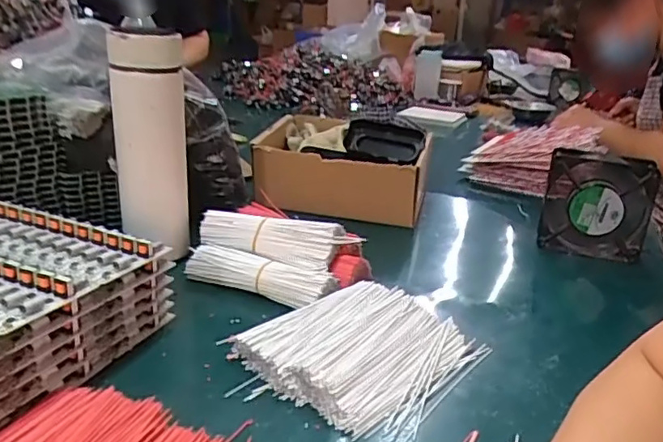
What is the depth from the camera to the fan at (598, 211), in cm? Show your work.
Edge pixels: (544, 194), (651, 215)
Actual size parallel to the image plane ~ 13.0 cm
Apparent size = sqrt((651 - 544)**2 + (215 - 194)**2) = 109 px
Focal length ~ 570 px
Depth = focal length * actual size / apparent size = 570 * 13.0 / 109 = 68.0 cm
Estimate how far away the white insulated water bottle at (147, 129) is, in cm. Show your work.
Edge pixels: (164, 33), (174, 260)
Actual size parallel to the image plane ~ 22.8 cm
Apparent size = sqrt((174 - 164)**2 + (260 - 33)**2) = 227 px
Depth = focal length * actual size / apparent size = 570 * 22.8 / 227 = 57.3 cm
